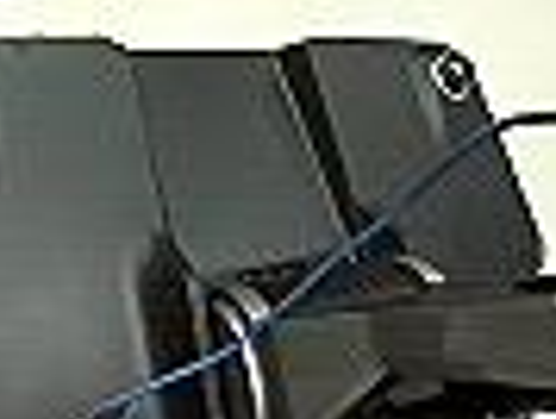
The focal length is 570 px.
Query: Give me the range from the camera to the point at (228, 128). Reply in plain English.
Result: Somewhere near 557mm.
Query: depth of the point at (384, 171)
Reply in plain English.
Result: 586mm.
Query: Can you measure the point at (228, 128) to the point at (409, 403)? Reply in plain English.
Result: I'd say 310mm.
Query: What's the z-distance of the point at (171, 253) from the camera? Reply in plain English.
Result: Roughly 445mm from the viewpoint.
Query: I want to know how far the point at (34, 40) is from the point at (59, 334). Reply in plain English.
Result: It comes to 243mm.
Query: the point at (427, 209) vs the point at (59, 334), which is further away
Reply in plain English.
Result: The point at (427, 209), I'd say.
